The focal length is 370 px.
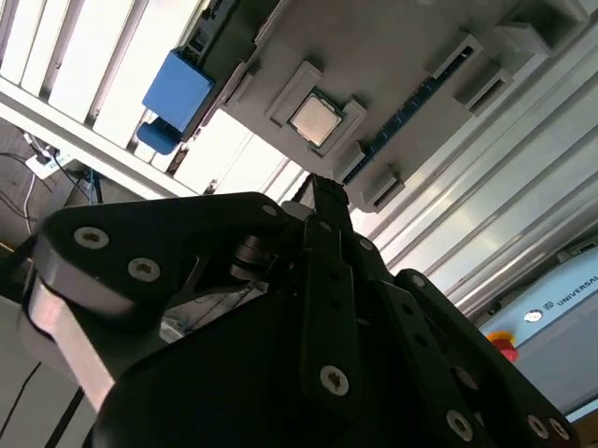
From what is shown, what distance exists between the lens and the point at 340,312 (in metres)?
0.082

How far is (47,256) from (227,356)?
0.038 m

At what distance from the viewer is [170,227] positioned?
0.286 feet

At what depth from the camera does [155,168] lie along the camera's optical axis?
1.140 feet

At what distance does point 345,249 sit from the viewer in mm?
126

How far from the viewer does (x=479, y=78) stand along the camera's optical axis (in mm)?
281

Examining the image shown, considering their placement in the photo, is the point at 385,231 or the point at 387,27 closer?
the point at 387,27

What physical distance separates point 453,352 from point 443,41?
252 mm

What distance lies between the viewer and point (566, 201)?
354 millimetres

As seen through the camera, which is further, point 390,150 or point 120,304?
point 390,150

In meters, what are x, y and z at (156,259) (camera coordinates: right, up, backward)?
(-0.029, -0.008, -0.077)

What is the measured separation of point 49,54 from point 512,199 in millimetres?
427

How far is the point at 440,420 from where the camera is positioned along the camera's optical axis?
0.214 ft

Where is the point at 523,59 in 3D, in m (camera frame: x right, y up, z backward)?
(0.176, 0.127, -0.285)

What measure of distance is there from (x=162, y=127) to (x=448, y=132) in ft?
0.799

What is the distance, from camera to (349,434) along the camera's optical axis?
6.4 cm

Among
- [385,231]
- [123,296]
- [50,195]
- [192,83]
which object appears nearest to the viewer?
[123,296]

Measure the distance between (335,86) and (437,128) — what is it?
94 millimetres

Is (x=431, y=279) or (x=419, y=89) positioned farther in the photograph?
(x=431, y=279)

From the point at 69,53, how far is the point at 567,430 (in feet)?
1.225

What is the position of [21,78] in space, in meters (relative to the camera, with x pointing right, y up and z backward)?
(-0.232, 0.121, -0.308)

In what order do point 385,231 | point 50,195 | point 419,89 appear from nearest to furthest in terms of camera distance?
point 419,89, point 385,231, point 50,195

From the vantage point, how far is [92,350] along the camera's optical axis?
64mm
